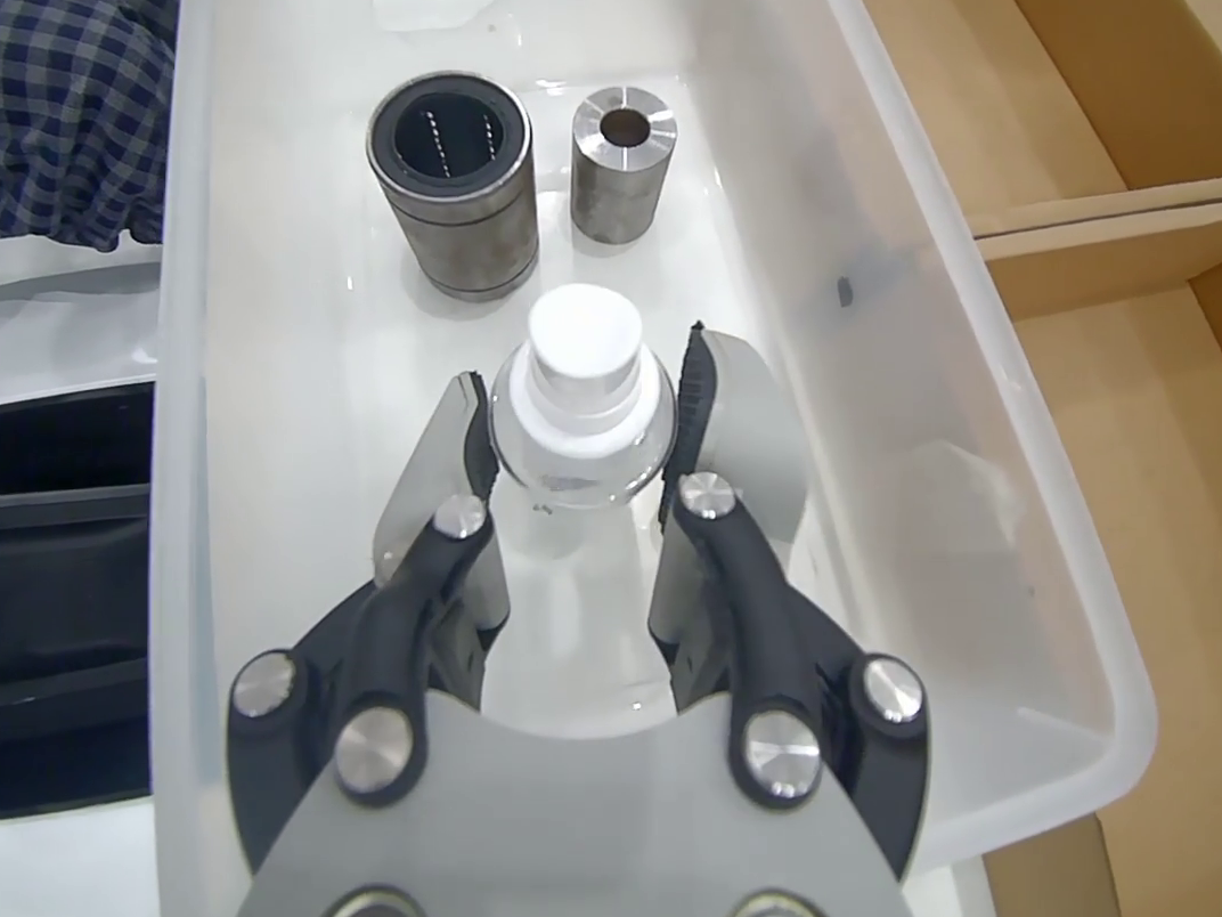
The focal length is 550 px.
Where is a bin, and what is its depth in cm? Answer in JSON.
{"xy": [918, 138], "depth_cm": 14.2}
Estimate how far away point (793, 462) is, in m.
0.100
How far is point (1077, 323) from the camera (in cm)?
23.6
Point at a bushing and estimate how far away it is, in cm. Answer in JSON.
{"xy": [621, 167], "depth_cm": 19.1}
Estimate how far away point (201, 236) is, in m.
0.125
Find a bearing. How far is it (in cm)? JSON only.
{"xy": [456, 184], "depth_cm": 16.3}
